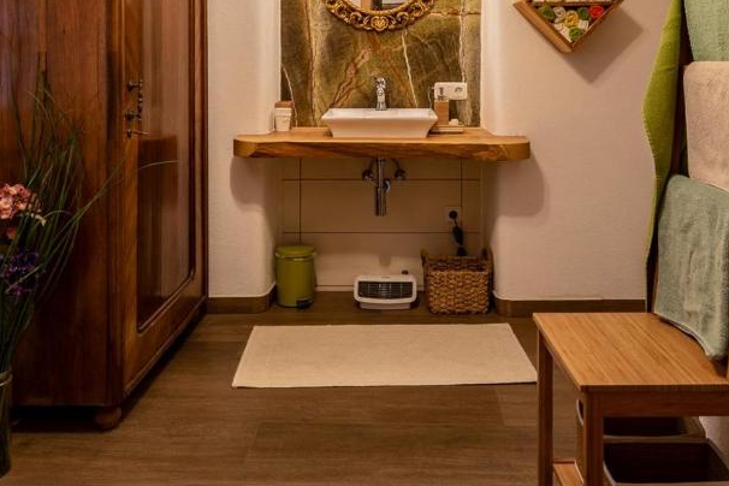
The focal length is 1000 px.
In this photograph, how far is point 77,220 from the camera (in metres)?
2.69

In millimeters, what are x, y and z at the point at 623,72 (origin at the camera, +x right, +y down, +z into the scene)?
(1127, -742, 4391)

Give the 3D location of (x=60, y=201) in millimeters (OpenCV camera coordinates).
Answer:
(-831, -114, 2705)

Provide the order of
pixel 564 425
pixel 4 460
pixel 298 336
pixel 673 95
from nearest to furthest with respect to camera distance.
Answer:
pixel 673 95 → pixel 4 460 → pixel 564 425 → pixel 298 336

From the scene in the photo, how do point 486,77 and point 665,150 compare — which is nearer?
point 665,150

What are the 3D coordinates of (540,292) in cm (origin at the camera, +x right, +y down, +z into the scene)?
(78, 22, 449)

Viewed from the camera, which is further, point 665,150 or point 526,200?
point 526,200

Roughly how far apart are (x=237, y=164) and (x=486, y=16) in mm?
1371

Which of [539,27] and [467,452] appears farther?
[539,27]

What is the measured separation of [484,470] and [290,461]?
0.52 m

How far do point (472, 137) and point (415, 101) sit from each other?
55 centimetres

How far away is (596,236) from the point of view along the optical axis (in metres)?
4.46

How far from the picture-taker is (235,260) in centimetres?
450

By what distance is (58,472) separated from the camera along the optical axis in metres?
2.63

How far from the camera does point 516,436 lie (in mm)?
2927

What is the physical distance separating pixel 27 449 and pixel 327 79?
2594 mm

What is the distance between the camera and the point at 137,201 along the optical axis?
314cm

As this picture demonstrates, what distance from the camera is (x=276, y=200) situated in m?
4.85

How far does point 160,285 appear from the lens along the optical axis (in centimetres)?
351

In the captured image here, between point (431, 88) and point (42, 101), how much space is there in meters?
2.41

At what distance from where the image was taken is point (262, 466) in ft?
8.81

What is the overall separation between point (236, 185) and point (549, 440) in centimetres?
241

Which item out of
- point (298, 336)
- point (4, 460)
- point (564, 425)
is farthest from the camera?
point (298, 336)
